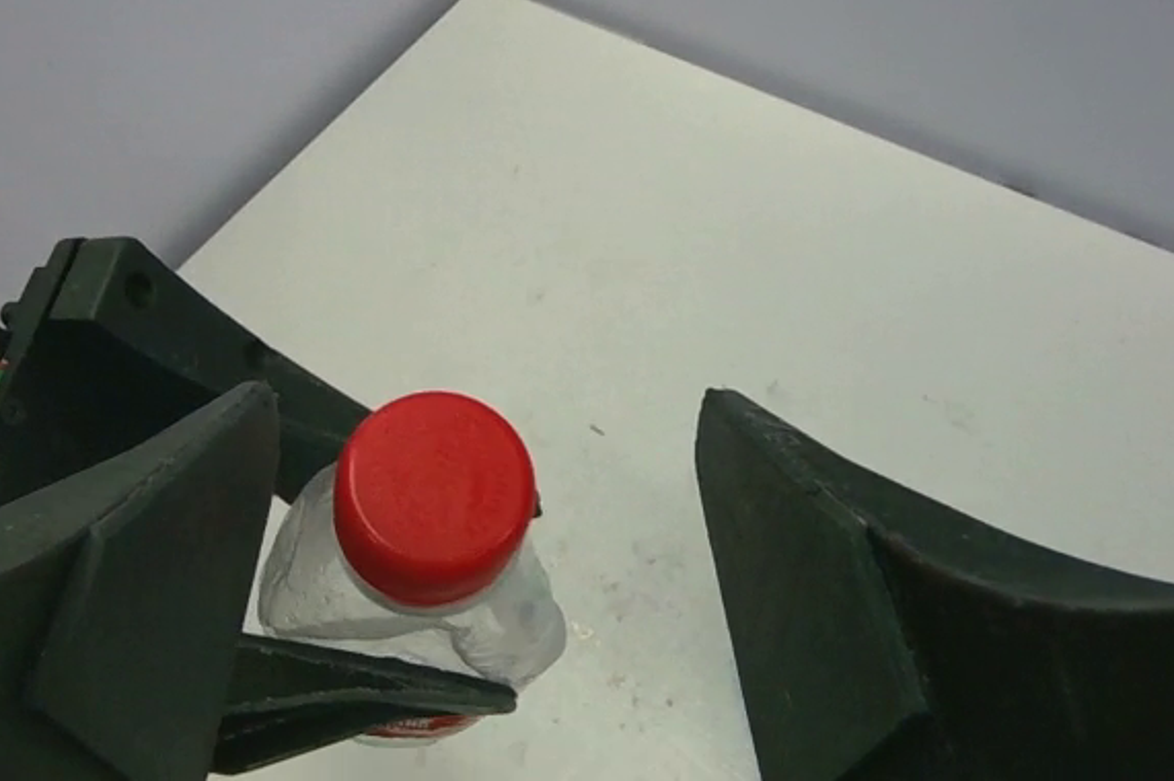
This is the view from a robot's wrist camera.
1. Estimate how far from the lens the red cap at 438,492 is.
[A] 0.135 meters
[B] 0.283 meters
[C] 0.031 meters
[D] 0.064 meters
A
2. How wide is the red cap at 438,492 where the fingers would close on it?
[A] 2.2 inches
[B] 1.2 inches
B
